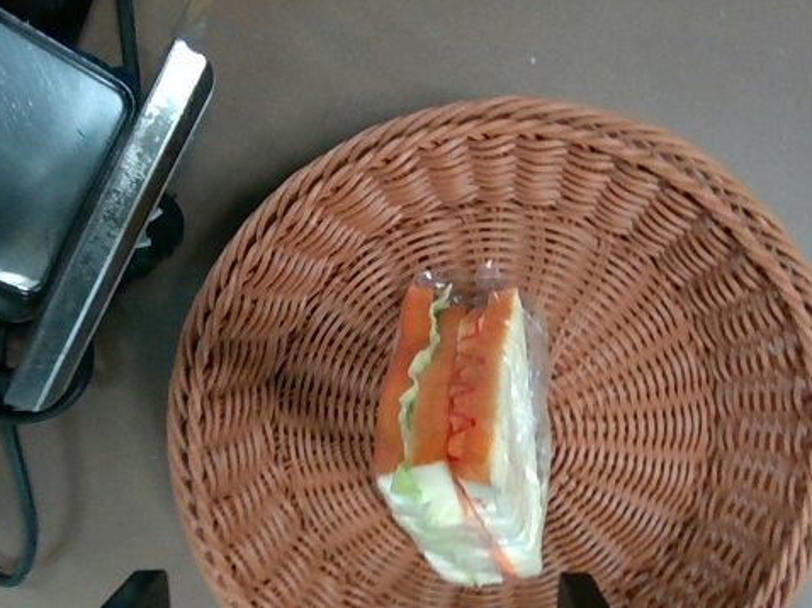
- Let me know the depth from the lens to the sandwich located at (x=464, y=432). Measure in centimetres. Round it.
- 21 centimetres.
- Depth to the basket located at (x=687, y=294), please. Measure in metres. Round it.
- 0.31 metres.
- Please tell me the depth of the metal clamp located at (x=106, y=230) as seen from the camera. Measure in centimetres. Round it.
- 25 centimetres.
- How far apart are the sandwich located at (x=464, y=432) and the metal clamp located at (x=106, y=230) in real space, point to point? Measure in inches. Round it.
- 6 inches.
